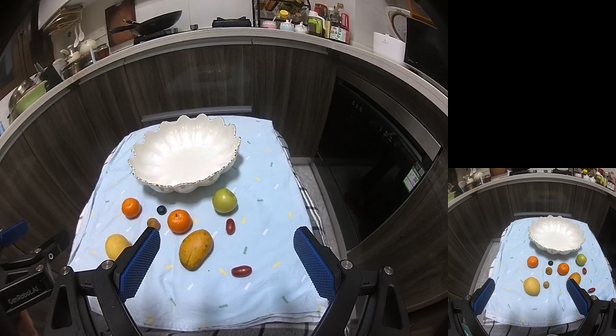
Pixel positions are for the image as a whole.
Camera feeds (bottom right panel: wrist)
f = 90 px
With the smooth green apple seen at x=581, y=259 as zero, what's the depth of the surface at x=553, y=260? Roughly is fine.
about 5 cm
depth of the surface at x=520, y=276
Roughly is fine.
about 33 cm
What distance is there between the dark blueberry seen at x=550, y=263 and the pale blue confetti-print cloth seen at x=517, y=307? Roughly is fine.
about 21 cm
Estimate depth: the glossy white scalloped bowl seen at x=556, y=235. Roughly is fine.
about 46 cm
Estimate the camera's range to the pale blue confetti-print cloth seen at x=517, y=307. Roughly is fine.
about 25 cm
Is the dark blueberry seen at x=550, y=263 in front of the surface at x=533, y=192, as seen from the camera?
yes
Tell me if the surface at x=507, y=313 is nearer to the camera than 50 cm.
yes
